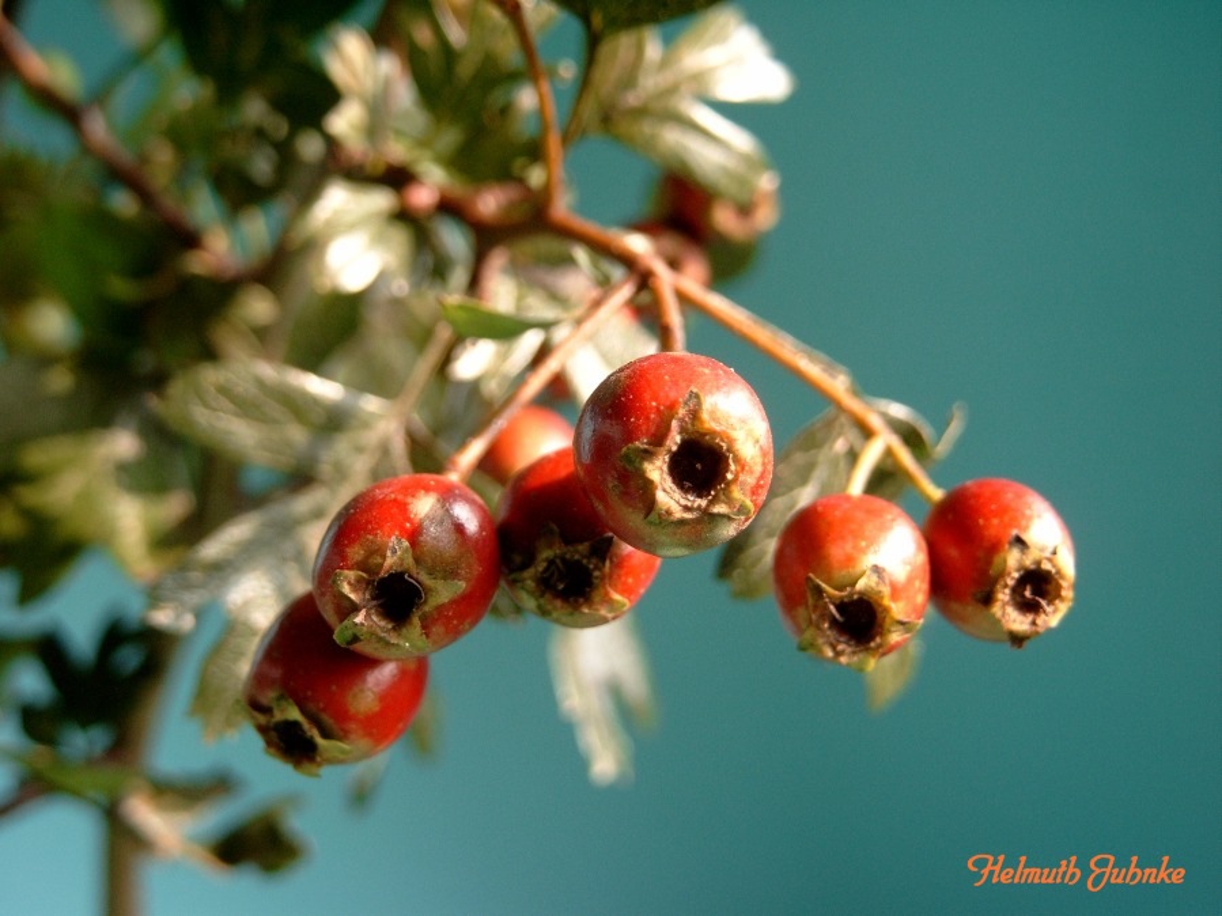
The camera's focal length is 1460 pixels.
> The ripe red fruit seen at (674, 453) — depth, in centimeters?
7.0 cm.
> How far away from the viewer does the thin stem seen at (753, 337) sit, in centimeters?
8.5 cm.
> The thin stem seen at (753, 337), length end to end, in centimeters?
2.8 cm.
